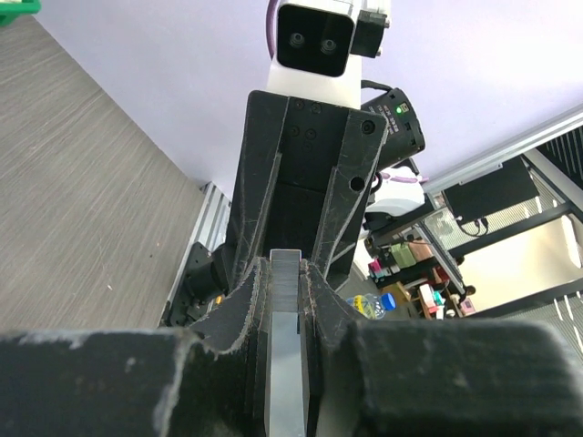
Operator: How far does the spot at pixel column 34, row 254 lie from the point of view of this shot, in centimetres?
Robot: 44 cm
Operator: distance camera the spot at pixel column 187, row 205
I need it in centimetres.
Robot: 76 cm
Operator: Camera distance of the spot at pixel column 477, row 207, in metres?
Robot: 1.01 m
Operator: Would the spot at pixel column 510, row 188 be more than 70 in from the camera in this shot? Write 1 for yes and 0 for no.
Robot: 0
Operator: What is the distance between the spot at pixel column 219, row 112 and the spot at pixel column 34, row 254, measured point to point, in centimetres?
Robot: 46 cm
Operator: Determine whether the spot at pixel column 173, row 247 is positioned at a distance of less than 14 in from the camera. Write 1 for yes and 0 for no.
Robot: 0
